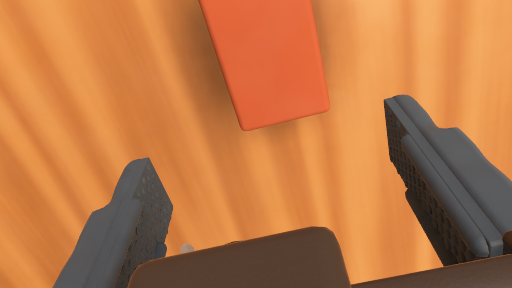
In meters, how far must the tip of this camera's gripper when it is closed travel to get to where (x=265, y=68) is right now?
0.086

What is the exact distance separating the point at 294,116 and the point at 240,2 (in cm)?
7.7

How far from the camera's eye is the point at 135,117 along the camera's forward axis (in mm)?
298

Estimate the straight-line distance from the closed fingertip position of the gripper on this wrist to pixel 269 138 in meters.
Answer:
0.153

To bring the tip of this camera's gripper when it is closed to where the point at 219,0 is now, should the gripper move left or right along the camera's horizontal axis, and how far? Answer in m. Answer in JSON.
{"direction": "left", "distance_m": 0.026}

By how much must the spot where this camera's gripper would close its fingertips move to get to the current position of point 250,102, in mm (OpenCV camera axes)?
(-9, -31, 81)

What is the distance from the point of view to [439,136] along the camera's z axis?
115mm

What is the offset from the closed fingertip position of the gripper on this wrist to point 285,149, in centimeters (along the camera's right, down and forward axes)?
(1.9, -0.1, 15.8)

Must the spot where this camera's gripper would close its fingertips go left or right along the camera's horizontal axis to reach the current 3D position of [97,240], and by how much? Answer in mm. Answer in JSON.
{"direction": "left", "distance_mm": 54}

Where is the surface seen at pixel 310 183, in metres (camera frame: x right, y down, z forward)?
(0.048, 0.035, 0.335)

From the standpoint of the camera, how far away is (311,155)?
1.050ft

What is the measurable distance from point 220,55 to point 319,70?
5.9cm

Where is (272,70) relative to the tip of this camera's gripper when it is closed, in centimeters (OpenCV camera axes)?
(0.4, -4.9, 7.0)

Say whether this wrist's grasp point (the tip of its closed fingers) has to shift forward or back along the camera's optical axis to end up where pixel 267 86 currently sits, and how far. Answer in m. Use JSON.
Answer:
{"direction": "forward", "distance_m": 0.075}

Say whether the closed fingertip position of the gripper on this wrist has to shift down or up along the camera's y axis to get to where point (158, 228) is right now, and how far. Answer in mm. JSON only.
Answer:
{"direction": "down", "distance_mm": 27}

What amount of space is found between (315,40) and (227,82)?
57mm

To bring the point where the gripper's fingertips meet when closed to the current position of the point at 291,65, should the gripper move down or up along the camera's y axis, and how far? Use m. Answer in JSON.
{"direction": "up", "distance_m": 0.052}

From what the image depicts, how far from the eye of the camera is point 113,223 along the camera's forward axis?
124 millimetres

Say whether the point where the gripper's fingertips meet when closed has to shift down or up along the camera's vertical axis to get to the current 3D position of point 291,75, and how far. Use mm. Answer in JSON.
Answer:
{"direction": "up", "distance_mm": 46}

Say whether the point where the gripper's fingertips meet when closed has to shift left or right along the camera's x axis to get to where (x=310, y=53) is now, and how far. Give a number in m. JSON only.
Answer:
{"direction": "right", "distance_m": 0.026}
